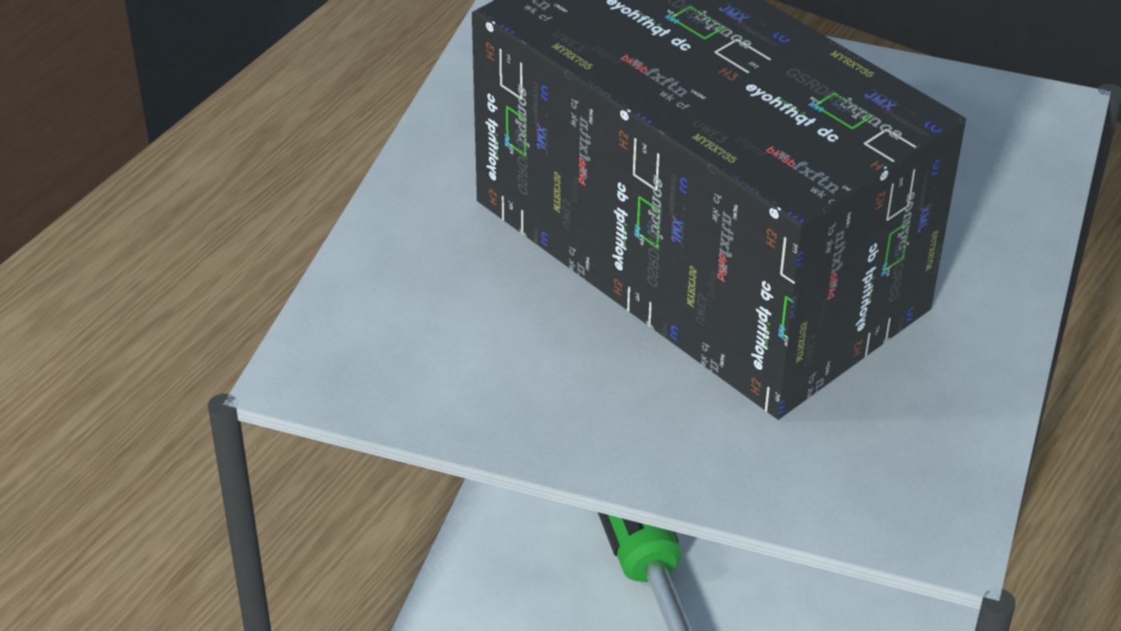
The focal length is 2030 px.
Depth comparison of the point at column 689, row 310 and the point at column 1111, row 4: the farther is the point at column 1111, row 4.
The scene depth at the box located at column 718, row 177 is fifty-three centimetres.
The distance between the lens and the point at column 532, row 606 is eighty centimetres.
Between the point at column 1111, row 4 and the box located at column 718, row 177, the distance is fifty-three centimetres.
The difference in camera distance, the point at column 75, row 263 minus the point at column 884, row 59, is twenty-six centimetres.
